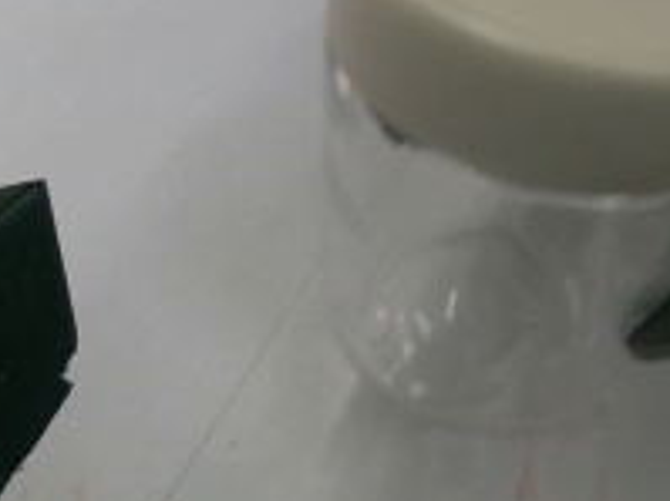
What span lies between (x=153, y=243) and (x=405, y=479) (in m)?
0.123

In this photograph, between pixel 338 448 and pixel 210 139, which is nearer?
pixel 338 448

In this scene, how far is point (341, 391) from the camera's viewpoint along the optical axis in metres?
0.232

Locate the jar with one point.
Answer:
(553, 213)

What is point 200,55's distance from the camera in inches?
13.08

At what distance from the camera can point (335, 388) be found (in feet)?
0.763

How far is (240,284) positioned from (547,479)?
0.120 meters

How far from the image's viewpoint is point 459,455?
8.61 inches

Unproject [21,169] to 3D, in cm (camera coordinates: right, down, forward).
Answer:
(-11.8, -3.0, 28.8)

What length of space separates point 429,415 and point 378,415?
16 mm

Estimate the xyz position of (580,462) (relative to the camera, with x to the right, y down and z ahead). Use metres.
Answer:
(0.076, 0.065, 0.218)

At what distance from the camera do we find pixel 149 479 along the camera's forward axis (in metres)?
0.214

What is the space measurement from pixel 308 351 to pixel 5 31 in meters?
0.212

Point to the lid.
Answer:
(587, 18)

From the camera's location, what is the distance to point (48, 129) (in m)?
0.302

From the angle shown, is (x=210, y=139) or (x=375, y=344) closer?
(x=375, y=344)

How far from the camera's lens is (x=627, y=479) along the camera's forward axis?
0.214 m

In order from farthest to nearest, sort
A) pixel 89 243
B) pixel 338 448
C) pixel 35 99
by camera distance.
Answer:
pixel 35 99 > pixel 89 243 > pixel 338 448

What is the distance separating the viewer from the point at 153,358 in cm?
23.9
